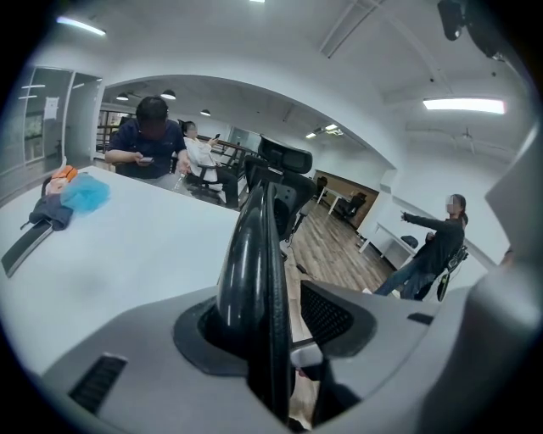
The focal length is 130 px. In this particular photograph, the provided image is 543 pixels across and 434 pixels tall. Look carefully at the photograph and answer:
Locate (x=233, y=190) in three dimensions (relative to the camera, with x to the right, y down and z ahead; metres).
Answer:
(-0.557, -0.397, 1.750)

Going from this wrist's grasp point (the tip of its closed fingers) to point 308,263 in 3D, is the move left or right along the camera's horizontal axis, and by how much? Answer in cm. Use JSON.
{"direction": "right", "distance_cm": 45.0}

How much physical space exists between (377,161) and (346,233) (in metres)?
2.645

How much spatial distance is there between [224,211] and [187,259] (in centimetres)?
24.1

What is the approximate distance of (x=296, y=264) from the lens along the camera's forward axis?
1.494m

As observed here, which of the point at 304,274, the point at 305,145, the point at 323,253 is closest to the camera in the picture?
the point at 304,274

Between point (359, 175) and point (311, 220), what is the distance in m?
2.810

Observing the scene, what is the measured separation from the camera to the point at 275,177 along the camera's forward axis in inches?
30.49

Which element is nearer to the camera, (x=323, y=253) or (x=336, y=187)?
(x=323, y=253)

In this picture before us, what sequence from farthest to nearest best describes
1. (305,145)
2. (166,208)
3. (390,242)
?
(305,145) → (390,242) → (166,208)

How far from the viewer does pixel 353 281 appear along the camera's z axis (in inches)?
59.57

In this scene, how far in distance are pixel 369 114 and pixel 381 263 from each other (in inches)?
131.63

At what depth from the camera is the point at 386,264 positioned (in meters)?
2.362

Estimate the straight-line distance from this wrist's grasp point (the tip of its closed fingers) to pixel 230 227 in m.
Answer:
0.302

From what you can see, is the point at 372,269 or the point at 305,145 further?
the point at 305,145

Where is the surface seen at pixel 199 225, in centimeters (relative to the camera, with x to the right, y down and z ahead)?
(-20.5, 2.2, 33.0)

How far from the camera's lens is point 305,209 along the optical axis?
50.74 inches

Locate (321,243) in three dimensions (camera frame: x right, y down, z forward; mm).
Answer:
(852, 454, 2177)

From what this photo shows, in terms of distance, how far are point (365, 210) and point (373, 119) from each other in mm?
2611

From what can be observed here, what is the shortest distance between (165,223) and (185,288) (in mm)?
198

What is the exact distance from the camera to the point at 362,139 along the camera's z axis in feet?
7.115

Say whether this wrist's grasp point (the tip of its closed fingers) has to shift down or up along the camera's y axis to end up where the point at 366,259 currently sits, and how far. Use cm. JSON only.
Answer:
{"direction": "down", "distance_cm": 80.4}

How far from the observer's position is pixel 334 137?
4.847 metres

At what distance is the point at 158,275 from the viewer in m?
0.174

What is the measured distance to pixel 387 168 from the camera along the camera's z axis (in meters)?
2.910

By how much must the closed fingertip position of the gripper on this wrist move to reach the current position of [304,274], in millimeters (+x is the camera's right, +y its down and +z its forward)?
(347, 590, 1269)

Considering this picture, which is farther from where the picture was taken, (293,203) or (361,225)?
(361,225)
